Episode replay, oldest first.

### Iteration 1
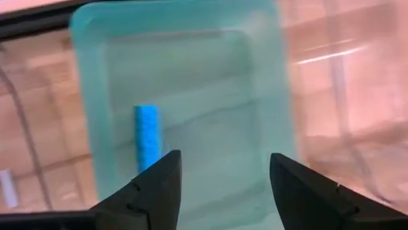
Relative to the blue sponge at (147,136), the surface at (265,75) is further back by 12.4 cm.
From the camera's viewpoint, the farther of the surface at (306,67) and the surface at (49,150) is the surface at (306,67).

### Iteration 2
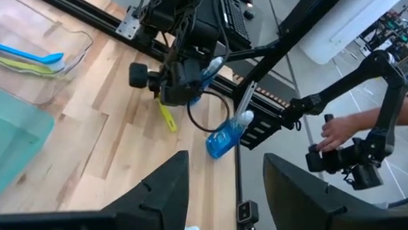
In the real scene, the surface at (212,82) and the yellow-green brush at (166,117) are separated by 25.8 cm, point to point.

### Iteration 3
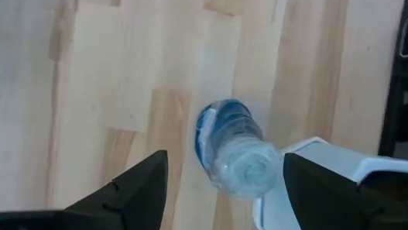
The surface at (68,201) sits 27.2 cm from the camera.
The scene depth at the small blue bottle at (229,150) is 12.8 cm.
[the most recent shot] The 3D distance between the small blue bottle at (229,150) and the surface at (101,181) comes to 20.0 cm.

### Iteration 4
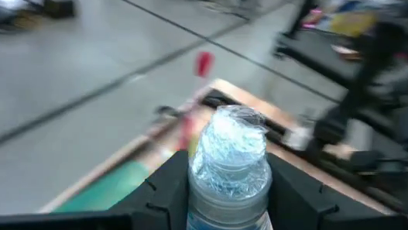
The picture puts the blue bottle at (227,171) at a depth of 8.5 cm.
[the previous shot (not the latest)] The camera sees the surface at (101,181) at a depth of 27.4 cm.
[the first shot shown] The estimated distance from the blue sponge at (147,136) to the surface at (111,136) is 11.2 cm.
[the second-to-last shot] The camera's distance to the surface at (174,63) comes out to 27.3 cm.
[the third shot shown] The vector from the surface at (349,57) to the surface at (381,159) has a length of 17.7 cm.
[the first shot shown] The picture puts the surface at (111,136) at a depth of 27.4 cm.
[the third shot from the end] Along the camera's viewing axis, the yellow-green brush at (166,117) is 67.0 cm out.
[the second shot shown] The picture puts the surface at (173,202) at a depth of 7.1 cm.
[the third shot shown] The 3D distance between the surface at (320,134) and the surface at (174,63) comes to 18.7 cm.
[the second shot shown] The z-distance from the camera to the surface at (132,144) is 57.1 cm.
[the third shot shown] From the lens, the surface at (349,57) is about 28.8 cm away.
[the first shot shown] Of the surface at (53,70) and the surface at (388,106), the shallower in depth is the surface at (53,70).
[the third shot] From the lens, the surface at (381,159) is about 15.1 cm away.
